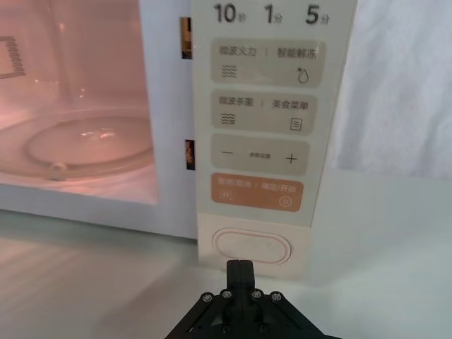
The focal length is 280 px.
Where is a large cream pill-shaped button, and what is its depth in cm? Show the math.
Position in the image: (263, 247)
Opposite edges: (213, 240), (290, 251)
Span in pixels = √((290 − 213)² + (251 − 240)²) = 78 px
Physical span ≈ 5.7 cm
Depth = focal length × physical span / span in pixels = 280 × 5.7 / 78 = 20.5 cm
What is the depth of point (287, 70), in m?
0.14
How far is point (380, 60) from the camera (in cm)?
40.6
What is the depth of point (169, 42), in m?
0.15
